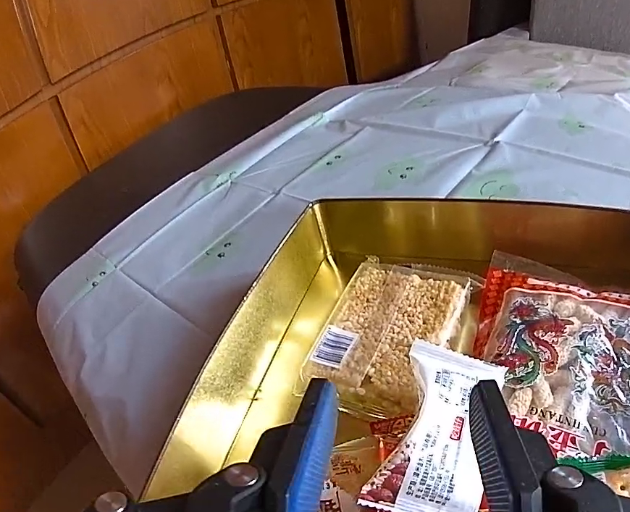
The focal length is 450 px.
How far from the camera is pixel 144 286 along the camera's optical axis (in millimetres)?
389

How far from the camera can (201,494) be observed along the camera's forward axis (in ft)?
0.237

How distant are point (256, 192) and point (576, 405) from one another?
37.2cm

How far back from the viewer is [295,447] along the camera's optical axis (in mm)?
88

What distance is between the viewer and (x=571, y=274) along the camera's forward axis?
0.261 metres

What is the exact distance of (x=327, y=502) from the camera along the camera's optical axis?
7.06 inches

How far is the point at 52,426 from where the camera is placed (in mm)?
784

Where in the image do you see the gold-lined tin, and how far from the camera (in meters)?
(274, 319), 0.287 meters

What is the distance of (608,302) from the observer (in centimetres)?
21.9

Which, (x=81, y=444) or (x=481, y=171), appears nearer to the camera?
(x=481, y=171)

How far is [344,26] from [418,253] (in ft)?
3.325

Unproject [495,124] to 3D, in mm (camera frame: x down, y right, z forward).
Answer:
(-154, 202, 464)

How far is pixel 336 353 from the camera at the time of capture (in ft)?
0.799

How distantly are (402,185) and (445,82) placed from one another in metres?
0.324

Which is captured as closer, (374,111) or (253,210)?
(253,210)

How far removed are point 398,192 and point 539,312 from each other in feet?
0.661

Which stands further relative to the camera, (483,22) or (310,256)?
(483,22)

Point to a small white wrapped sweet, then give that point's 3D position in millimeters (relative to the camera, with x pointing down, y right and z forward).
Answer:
(441,449), at (80, 50, 166)

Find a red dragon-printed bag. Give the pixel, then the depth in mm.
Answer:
(578, 347), 201 mm

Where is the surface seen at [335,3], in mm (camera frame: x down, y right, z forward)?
(-675, 28, 1060)
